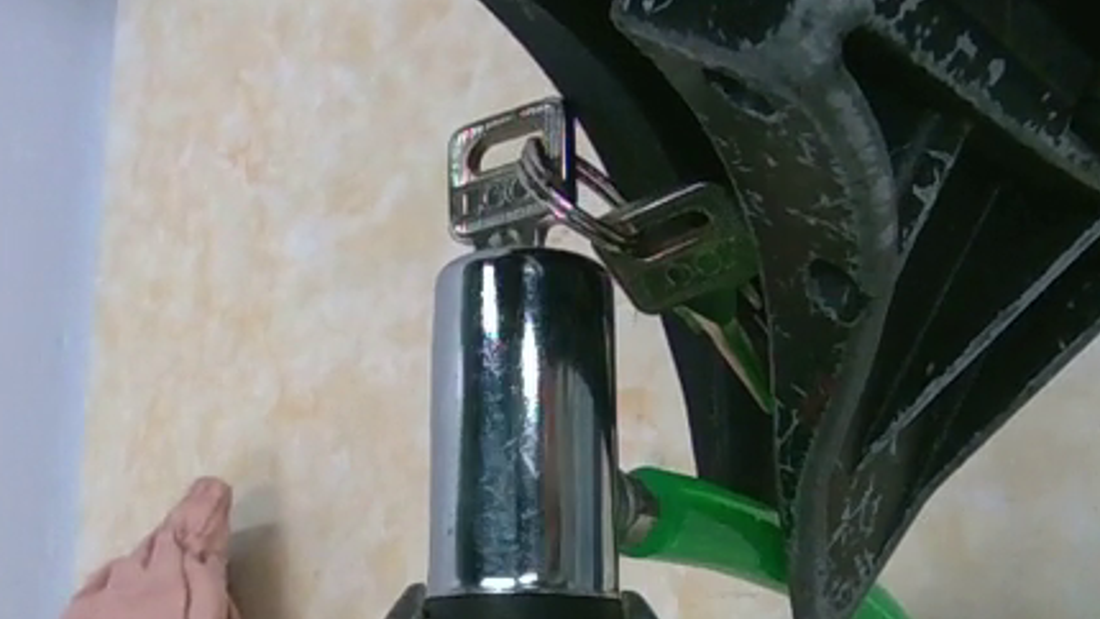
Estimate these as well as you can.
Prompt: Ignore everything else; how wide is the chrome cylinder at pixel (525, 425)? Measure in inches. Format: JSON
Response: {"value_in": 0.8}

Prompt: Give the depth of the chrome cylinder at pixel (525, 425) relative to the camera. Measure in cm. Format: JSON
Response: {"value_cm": 12.1}

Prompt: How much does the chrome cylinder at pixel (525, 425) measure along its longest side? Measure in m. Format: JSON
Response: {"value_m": 0.039}

